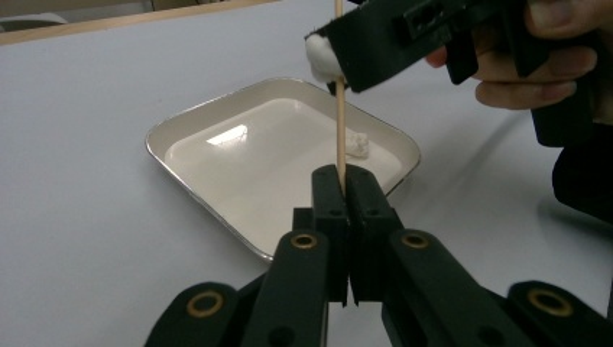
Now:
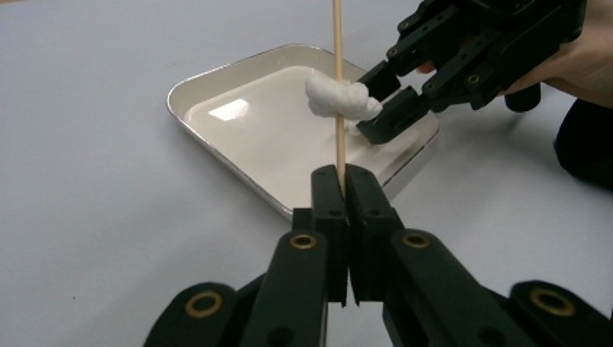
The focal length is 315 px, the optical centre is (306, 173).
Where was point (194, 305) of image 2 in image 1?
on the gripper
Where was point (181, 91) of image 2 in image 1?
[162, 129]
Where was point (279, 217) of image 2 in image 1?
[255, 259]
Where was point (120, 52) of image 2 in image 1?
[106, 90]
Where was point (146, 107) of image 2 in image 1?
[128, 146]
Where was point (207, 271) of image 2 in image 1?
hidden
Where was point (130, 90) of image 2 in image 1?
[113, 128]
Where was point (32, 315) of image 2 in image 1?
out of view
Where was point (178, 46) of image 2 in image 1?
[164, 82]
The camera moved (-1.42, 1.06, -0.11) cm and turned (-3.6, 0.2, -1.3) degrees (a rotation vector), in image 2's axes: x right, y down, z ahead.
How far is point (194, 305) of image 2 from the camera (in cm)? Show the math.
In image 1: it moves with the camera, so can't triangulate
Estimated depth: about 5.7 cm
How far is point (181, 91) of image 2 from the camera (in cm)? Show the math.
In image 1: (162, 129)
Lens distortion: small
Without the rotation = (162, 129) rotated by (3.6, -0.2, 1.3) degrees = (160, 105)
Shift in x = 160 - 181 = -21 px
Pixels from centre = 160 - 306 = -146 px
Depth = (focal length * move right - pixels from centre * move ahead) / shift = (315 * (-1.42) - (-146) * (-0.11)) / (-21) = (-447.3 - 16.06) / (-21) = -463.36 / (-21) = 22.1 cm
